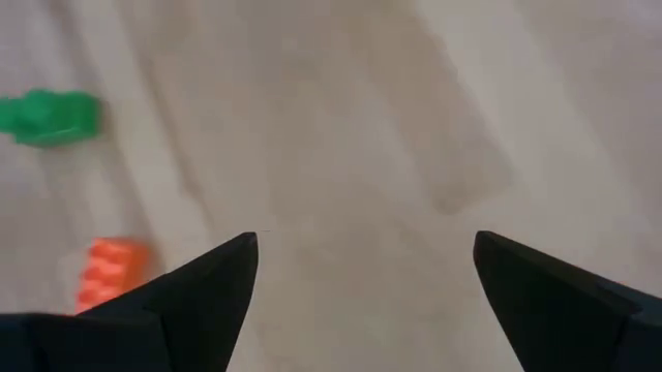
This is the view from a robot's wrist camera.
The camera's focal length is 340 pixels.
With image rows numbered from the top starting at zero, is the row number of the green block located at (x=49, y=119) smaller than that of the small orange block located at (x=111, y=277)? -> yes
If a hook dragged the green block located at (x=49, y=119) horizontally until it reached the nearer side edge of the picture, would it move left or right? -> left
